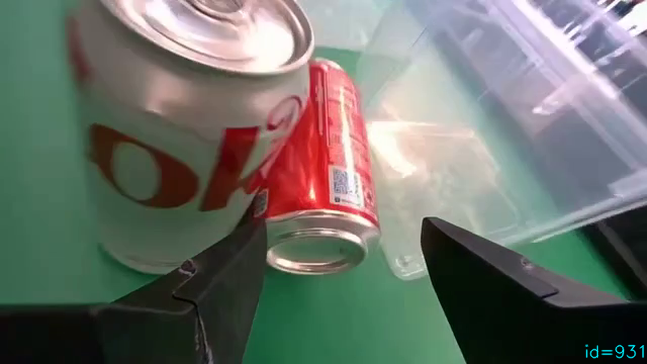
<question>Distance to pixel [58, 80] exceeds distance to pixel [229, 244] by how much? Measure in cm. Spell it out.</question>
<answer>ten centimetres</answer>
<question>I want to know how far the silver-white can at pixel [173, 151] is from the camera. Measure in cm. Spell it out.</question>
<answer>eight centimetres</answer>
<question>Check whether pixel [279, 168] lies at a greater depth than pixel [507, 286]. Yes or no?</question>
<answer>yes</answer>
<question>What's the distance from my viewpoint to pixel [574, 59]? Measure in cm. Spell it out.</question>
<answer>twelve centimetres</answer>
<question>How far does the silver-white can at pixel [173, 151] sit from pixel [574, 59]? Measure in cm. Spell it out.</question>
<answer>fourteen centimetres</answer>
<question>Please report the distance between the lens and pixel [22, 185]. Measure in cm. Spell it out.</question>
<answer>fifteen centimetres</answer>
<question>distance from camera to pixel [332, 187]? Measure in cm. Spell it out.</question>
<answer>fourteen centimetres</answer>
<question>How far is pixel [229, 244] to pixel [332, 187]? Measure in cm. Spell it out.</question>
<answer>seven centimetres</answer>
